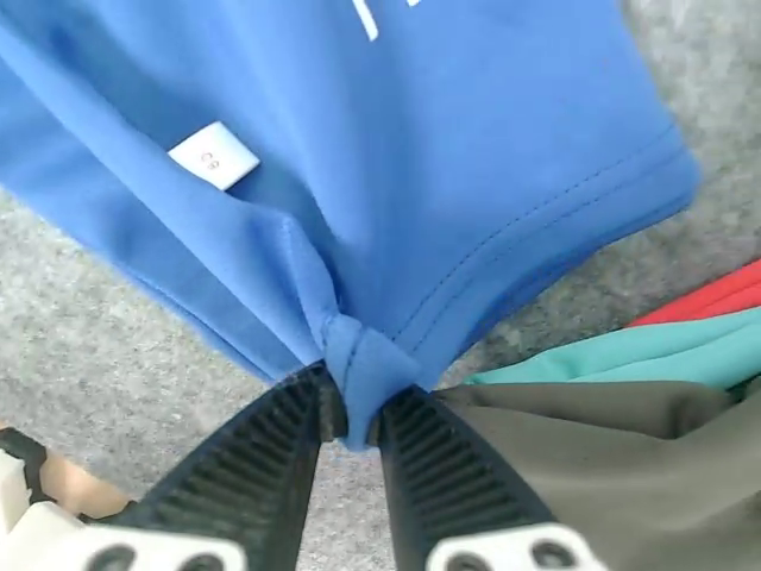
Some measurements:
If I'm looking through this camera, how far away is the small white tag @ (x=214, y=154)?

14.1 cm

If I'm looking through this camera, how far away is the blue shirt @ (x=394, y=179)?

14.3 cm

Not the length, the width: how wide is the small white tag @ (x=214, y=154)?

1.6 cm

